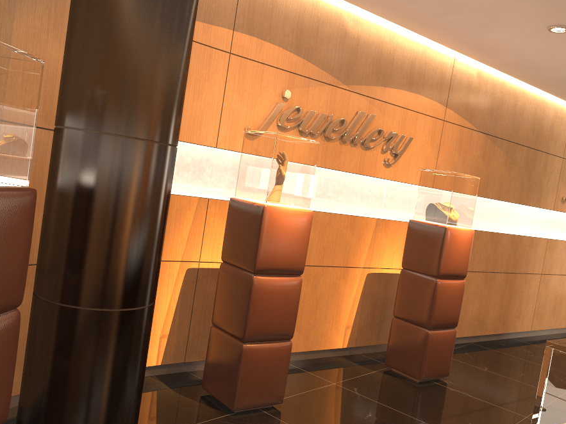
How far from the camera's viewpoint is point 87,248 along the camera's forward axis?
271 cm

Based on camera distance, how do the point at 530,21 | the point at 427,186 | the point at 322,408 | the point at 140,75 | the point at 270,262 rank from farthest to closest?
the point at 427,186 → the point at 530,21 → the point at 322,408 → the point at 270,262 → the point at 140,75

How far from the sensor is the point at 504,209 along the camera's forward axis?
7191mm

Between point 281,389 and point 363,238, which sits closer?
point 281,389

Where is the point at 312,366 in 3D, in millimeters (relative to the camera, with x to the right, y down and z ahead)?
(277, 1451, 5310)

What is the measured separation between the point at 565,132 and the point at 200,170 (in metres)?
5.76

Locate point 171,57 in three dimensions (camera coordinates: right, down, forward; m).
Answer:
(-0.54, -0.75, 2.79)

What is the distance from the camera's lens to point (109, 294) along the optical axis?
2.75 m

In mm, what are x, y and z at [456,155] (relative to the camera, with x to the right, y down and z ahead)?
(1959, -642, 6403)

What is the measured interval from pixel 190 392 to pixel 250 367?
2.00 ft

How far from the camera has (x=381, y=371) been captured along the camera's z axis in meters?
5.47

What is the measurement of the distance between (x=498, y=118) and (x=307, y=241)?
384cm

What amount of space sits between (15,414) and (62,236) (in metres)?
1.52

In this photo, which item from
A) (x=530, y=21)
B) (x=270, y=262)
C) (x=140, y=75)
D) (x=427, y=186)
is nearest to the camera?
(x=140, y=75)

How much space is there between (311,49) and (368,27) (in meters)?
0.74

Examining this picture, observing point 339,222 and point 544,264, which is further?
point 544,264

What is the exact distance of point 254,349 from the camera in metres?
3.99

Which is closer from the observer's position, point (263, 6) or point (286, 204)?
point (286, 204)

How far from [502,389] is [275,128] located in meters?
3.35

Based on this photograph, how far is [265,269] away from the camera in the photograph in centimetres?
395

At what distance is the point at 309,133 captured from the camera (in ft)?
16.6

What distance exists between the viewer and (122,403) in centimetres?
289

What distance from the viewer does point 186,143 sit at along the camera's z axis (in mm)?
4339
